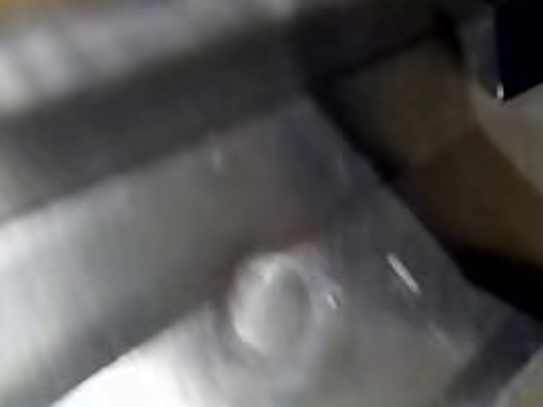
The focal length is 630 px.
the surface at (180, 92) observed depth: 113 mm.
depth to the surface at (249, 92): 121 mm.
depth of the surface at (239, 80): 117 mm.
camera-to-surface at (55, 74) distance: 101 mm.
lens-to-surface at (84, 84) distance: 103 mm.
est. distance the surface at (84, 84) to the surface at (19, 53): 10 mm.
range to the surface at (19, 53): 97 mm.
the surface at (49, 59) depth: 100 mm.
